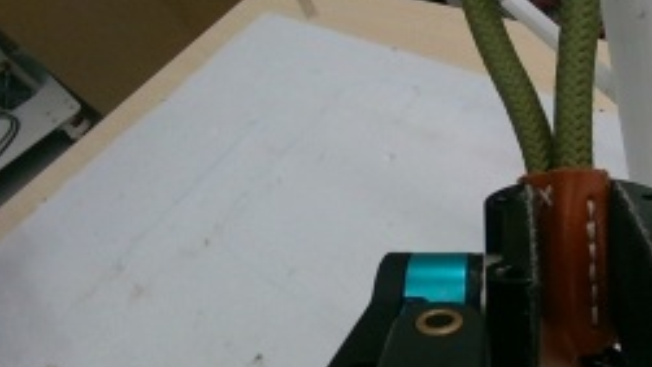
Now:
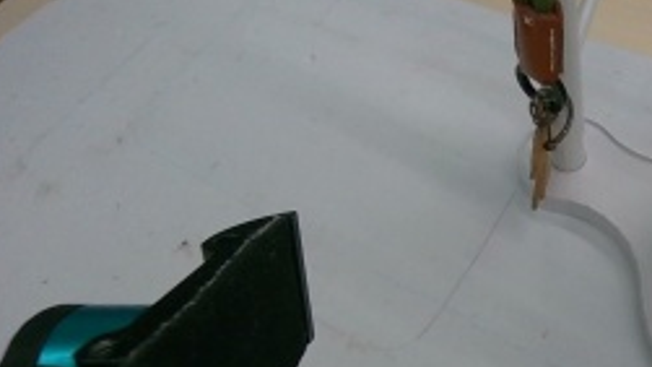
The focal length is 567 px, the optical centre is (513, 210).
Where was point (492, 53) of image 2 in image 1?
hidden
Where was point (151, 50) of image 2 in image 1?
[242, 150]
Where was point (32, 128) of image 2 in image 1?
[132, 229]
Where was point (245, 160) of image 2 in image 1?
[322, 266]
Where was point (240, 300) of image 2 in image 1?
on the gripper
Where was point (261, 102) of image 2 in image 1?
[340, 204]
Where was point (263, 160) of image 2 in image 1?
[340, 267]
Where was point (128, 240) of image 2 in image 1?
[206, 350]
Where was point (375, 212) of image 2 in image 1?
hidden
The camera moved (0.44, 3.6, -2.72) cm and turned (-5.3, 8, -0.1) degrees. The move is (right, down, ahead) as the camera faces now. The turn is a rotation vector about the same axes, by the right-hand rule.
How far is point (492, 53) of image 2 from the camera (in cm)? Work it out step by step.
Match in image 1: hidden, so can't triangulate
Depth by eye ≈ 38.6 cm
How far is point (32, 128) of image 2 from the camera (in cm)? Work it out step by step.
Match in image 1: (132, 229)
Lens distortion: small
Without the rotation = (132, 229) rotated by (5.3, -8, 0.1) degrees = (4, 175)
Parallax in y = 175 - 128 = 47 px
Pixels from centre = 175 - 210 = -35 px
Depth = (focal length · move down - pixels from centre · move ahead) / parallax = (567 · 3.6 - (-35) · (-2.72)) / 47 = (2041.2 - 95.2) / 47 = 1946 / 47 = 41.4 cm
